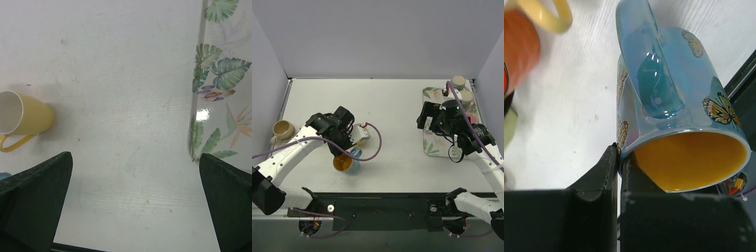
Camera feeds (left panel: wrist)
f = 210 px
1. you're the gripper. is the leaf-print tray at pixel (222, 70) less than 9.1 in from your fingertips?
No.
